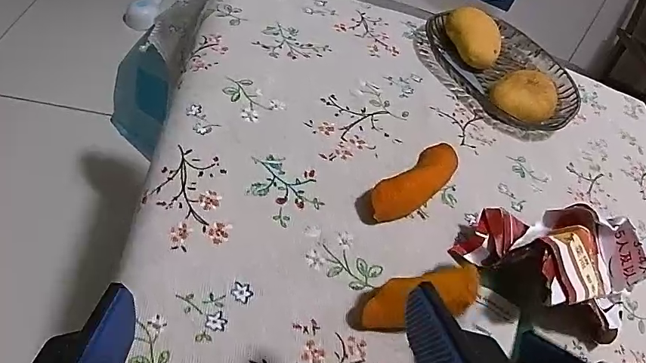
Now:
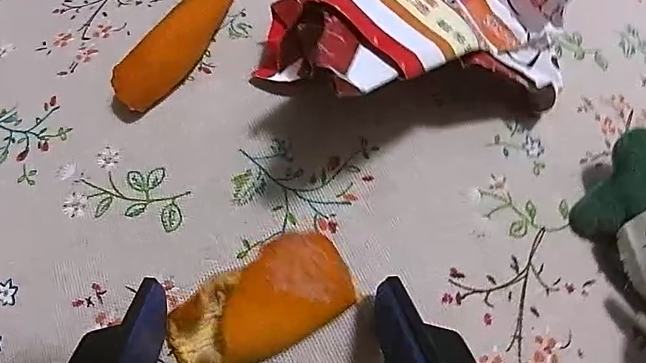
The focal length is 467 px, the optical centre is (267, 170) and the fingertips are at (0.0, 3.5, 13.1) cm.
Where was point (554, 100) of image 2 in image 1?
[612, 340]
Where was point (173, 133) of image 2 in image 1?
[393, 247]
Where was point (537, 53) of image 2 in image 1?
[611, 305]
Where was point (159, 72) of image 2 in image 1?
[403, 203]
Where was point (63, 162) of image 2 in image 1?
[312, 224]
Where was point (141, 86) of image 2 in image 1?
[390, 206]
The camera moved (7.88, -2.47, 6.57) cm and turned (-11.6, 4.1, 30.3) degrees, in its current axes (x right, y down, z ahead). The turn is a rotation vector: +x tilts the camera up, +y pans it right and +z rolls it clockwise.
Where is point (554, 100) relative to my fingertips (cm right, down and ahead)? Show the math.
Match in image 1: (612, 340)
Lens distortion: too large to triangulate
Estimated depth ~ 14.3 cm
Right of the camera ~ 10.3 cm
Down from the camera ~ -2.5 cm
Offset = (right, down, depth) - fingertips = (10.3, -2.5, 14.3) - (0.0, 3.5, 13.1) = (10.3, -6.0, 1.2) cm
Between the fingers? no
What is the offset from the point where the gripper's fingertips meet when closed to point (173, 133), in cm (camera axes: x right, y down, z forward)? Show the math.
Match in image 1: (393, 247)
Lens distortion: small
With the camera's turn undone = (393, 247) rotated by (11.6, -4.1, -30.3) degrees = (356, 91)
Parallax in x = 356 - 173 = 183 px
Pixels from centre = 356 - 267 = 89 px
Depth = (focal length * move right - pixels from centre * move ahead) / parallax = (467 * 7.88 - 89 * 6.57) / 183 = (3679.96 - 584.73) / 183 = 3095.23 / 183 = 16.9 cm
Right of the camera = (x - centre x) * depth / focal length = (173 - 267) * 16.9 / 467 = -3.4 cm
Down from the camera = (y - centre y) * depth / focal length = (133 - 170) * 16.9 / 467 = -1.3 cm
Offset = (right, down, depth) - fingertips = (-3.4, -1.3, 16.9) - (0.0, 3.5, 13.1) = (-3.4, -4.8, 3.8) cm
Between the fingers? no
